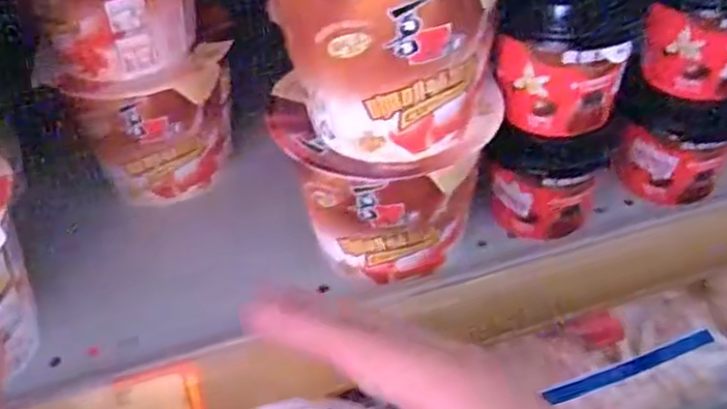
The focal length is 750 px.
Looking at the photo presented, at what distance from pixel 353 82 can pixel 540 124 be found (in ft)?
0.334

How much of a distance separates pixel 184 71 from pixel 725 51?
0.846 feet

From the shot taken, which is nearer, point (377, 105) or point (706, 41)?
point (377, 105)

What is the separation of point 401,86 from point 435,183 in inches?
2.02

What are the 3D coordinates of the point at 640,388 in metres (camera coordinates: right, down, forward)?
(0.189, 0.125, 0.526)

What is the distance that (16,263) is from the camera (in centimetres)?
32.2

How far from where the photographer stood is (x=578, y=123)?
332 mm

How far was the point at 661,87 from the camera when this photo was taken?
1.169 ft

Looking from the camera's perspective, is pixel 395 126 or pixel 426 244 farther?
pixel 426 244

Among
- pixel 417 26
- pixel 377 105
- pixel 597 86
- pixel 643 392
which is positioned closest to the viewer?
pixel 417 26

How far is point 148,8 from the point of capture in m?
0.347

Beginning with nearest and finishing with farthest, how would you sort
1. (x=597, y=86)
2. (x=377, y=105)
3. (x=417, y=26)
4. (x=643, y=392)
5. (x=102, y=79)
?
(x=417, y=26) → (x=377, y=105) → (x=597, y=86) → (x=102, y=79) → (x=643, y=392)

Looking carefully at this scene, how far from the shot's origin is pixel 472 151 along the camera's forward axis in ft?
1.067

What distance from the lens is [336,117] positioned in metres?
0.301

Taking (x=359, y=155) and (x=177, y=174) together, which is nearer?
(x=359, y=155)

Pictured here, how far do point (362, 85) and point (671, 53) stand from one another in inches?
6.15

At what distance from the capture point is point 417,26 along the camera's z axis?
0.257 m

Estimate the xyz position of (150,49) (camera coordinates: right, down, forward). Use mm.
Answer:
(-107, -78, 367)

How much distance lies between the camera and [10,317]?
32.7cm

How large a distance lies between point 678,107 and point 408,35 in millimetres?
173

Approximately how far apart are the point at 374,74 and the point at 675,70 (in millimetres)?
159

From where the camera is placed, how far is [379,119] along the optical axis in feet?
0.953

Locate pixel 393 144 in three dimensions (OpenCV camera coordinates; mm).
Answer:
(12, -24, 299)
